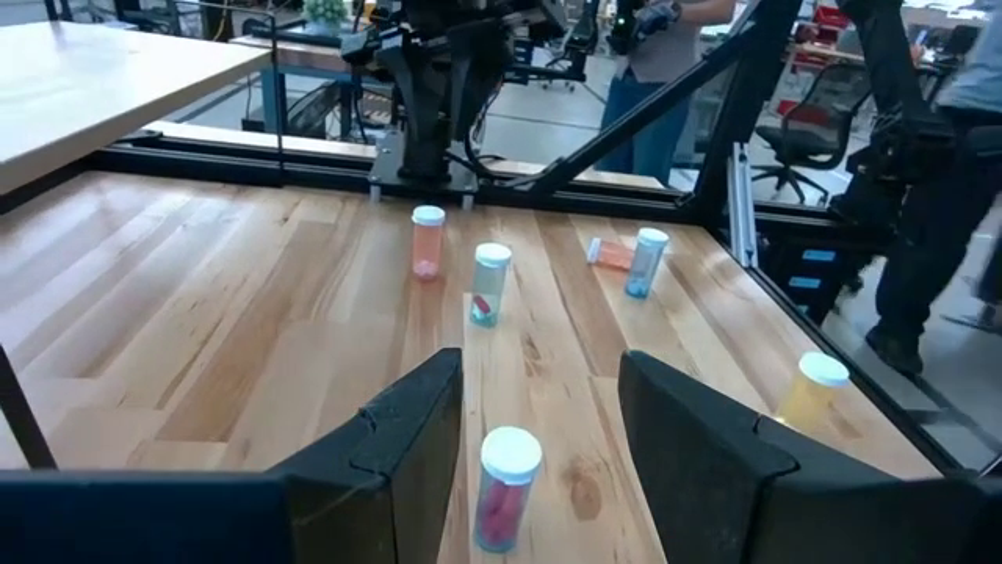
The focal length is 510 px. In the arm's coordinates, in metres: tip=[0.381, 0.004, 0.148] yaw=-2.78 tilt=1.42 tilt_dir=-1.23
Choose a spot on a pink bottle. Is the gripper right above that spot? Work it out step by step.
Pink bottle: at (426, 242)
Going straight down, the gripper lands: below the image
Error right in the image ≈ -0.065 m
Error up in the image ≈ 0.310 m
Image right, in the arm's axes = (cos(yaw), sin(yaw)) = (cos(-2.78), sin(-2.78)) = (-0.935, -0.354)
Image up, in the arm's axes = (-sin(yaw), cos(yaw)) = (0.354, -0.935)
Move = error right × image right + error up × image up = -0.065 × (-0.935, -0.354) + 0.310 × (0.354, -0.935) = (0.171, -0.267) m
Goal = tip + move = (0.381, 0.004) + (0.171, -0.267) = (0.552, -0.263) m
Distance to move = √(0.171² + (-0.267)²) = 0.317 m
Lined up (within 0.02 m)? 0.317 ≥ 0.02, so no
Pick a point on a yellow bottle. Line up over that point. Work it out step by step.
Yellow bottle: at (814, 389)
Going straight down, the gripper lands: below the image
Error right in the image ≈ 0.198 m
Error up in the image ≈ 0.159 m
Image right, in the arm's axes = (cos(yaw), sin(yaw)) = (cos(-2.78), sin(-2.78)) = (-0.935, -0.354)
Image up, in the arm's axes = (-sin(yaw), cos(yaw)) = (0.354, -0.935)
Move = error right × image right + error up × image up = 0.198 × (-0.935, -0.354) + 0.159 × (0.354, -0.935) = (-0.129, -0.219) m
Goal = tip + move = (0.381, 0.004) + (-0.129, -0.219) = (0.252, -0.215) m
Distance to move = √((-0.129)² + (-0.219)²) = 0.254 m
Lined up already (within 0.02 m)? 0.254 ≥ 0.02, so no
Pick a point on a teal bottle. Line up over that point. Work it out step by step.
Teal bottle: at (489, 282)
Going straight down, the gripper lands: below the image
Error right in the image ≈ -0.009 m
Error up in the image ≈ 0.253 m
Image right, in the arm's axes = (cos(yaw), sin(yaw)) = (cos(-2.78), sin(-2.78)) = (-0.935, -0.354)
Image up, in the arm's axes = (-sin(yaw), cos(yaw)) = (0.354, -0.935)
Move = error right × image right + error up × image up = -0.009 × (-0.935, -0.354) + 0.253 × (0.354, -0.935) = (0.098, -0.233) m
Goal = tip + move = (0.381, 0.004) + (0.098, -0.233) = (0.479, -0.229) m
Distance to move = √(0.098² + (-0.233)²) = 0.253 m
Lined up already (within 0.02 m)? 0.253 ≥ 0.02, so no
